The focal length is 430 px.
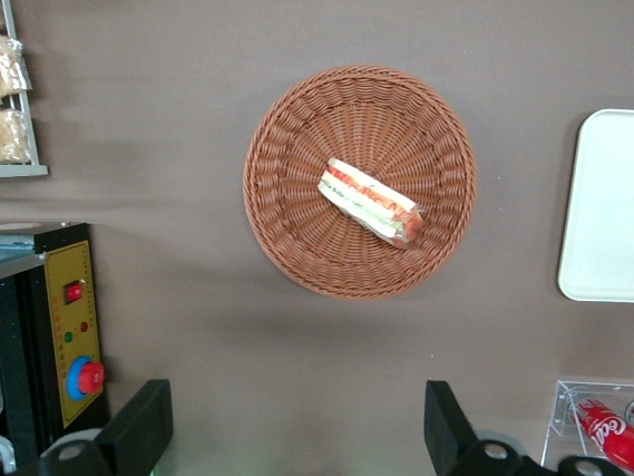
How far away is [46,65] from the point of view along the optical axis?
23.01 inches

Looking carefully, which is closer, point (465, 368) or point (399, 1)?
point (399, 1)

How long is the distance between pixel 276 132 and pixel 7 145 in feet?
1.107

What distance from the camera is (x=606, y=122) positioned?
1.853ft

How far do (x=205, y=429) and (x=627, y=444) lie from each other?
580 millimetres

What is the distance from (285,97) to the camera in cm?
53.1

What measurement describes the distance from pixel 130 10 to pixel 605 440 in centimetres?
82.5

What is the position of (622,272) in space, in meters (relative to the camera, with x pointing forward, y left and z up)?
(0.598, -0.438, -0.049)

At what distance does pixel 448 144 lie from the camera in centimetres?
54.5

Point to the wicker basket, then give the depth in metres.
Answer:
(281,143), 0.569 metres

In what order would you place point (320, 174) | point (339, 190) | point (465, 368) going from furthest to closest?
1. point (465, 368)
2. point (320, 174)
3. point (339, 190)

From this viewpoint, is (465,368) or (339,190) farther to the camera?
(465,368)

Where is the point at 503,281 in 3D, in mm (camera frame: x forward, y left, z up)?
(610, -268, -63)

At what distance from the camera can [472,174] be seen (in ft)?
1.748

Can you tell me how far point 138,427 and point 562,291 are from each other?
631 mm

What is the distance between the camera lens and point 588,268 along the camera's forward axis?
1.967 feet

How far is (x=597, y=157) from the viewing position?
1.880ft

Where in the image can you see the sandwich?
(370, 202)

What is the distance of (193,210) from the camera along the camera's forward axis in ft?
2.002
